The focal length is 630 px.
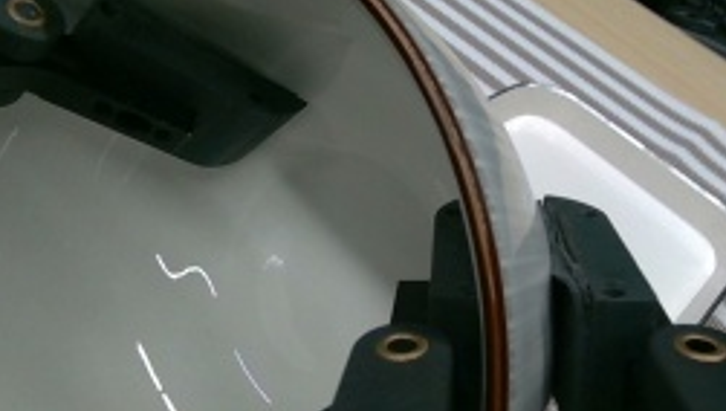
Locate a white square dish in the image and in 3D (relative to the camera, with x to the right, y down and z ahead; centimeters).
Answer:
(617, 192), at (13.5, -0.7, 31.8)

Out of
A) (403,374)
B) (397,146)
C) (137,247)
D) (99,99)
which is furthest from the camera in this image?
(137,247)

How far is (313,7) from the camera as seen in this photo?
0.320 feet

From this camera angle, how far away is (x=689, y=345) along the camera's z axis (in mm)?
64

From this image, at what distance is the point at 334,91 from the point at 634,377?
7.3 cm

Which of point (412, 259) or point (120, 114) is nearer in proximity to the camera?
point (120, 114)

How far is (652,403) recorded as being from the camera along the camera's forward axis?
0.201ft

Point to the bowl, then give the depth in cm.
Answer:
(140, 264), 16.2 cm

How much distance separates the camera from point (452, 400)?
61 millimetres

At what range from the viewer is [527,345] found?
7.1 cm

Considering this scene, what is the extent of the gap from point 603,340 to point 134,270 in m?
0.123

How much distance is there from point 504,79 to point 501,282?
1.069 ft

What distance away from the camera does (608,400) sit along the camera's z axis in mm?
69

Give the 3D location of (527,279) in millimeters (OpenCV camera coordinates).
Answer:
(20, 9, 74)

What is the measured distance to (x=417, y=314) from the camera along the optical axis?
0.077 meters

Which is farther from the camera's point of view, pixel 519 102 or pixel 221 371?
pixel 519 102

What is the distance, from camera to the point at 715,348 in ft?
0.206

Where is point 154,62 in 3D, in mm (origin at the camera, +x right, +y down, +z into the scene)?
(-29, -20, 95)

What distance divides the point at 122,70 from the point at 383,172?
2.07 inches
